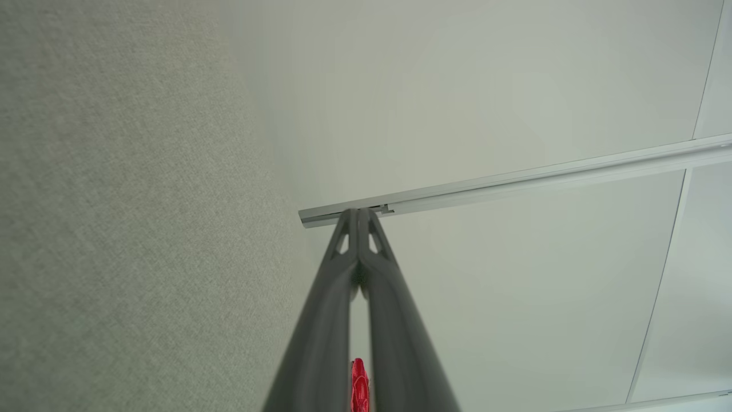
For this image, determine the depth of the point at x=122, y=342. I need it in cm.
15.0cm

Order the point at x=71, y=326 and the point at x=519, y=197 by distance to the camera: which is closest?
The point at x=71, y=326

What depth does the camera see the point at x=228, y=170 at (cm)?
27.3cm

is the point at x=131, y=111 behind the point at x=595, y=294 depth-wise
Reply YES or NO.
NO

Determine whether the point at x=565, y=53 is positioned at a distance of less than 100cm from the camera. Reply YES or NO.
YES

